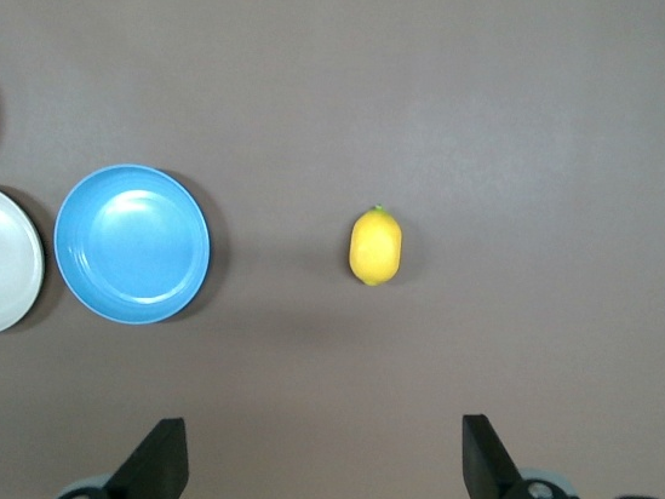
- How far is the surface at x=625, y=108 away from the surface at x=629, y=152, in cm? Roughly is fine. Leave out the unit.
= 5
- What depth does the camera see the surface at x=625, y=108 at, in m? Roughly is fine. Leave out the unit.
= 0.53
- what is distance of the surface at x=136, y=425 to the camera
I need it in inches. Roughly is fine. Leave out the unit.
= 25
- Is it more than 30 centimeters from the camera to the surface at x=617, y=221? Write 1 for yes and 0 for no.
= 1
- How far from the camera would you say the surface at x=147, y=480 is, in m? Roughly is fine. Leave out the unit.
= 0.12
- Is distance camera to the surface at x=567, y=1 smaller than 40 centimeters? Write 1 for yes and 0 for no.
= 0
